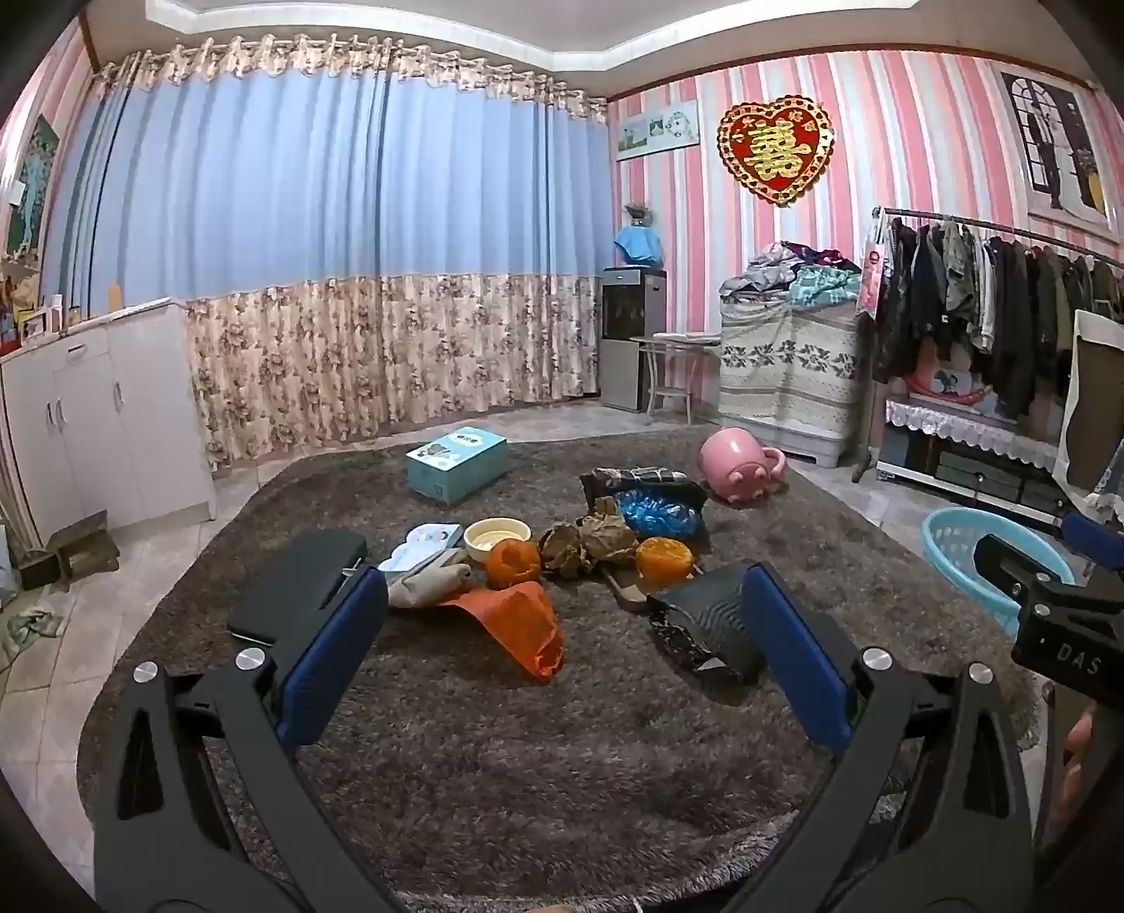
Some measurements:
Panning which way, right or left, would be sensible if you want the black case at x=299, y=590 centred in the shot? -> left
To centre the black case at x=299, y=590 in the photo, should the camera be panned left or right? -> left
